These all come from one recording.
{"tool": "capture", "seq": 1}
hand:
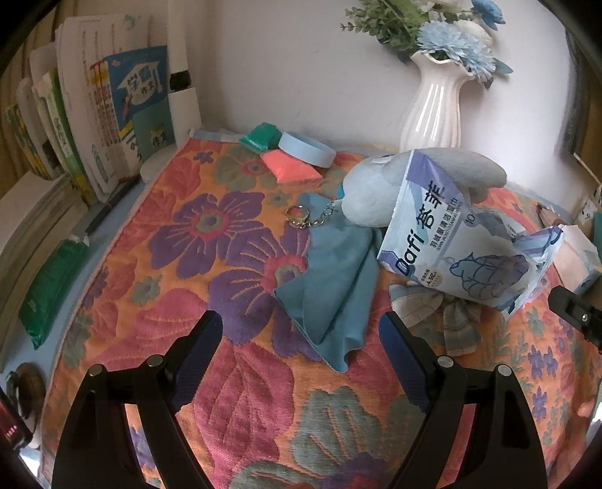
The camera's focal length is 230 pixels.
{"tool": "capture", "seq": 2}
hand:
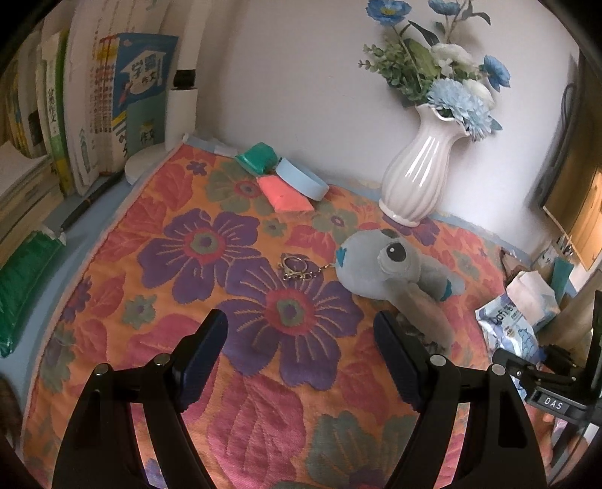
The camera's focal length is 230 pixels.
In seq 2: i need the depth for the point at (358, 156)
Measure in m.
0.372 meters
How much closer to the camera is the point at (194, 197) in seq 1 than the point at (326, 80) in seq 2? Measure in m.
0.061 meters
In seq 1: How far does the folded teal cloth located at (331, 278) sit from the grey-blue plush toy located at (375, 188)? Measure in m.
0.066 meters
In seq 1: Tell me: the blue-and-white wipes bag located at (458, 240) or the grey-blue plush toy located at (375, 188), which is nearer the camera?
the blue-and-white wipes bag
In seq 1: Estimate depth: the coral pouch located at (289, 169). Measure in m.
0.232 meters
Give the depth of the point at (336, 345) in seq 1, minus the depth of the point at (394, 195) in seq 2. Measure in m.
-0.167 meters
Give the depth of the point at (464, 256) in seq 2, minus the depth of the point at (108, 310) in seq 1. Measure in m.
0.176 meters
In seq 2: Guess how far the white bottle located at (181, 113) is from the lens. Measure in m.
0.260 meters
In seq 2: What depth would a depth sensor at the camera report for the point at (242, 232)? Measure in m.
0.213 meters
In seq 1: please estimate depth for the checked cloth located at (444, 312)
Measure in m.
0.134 meters
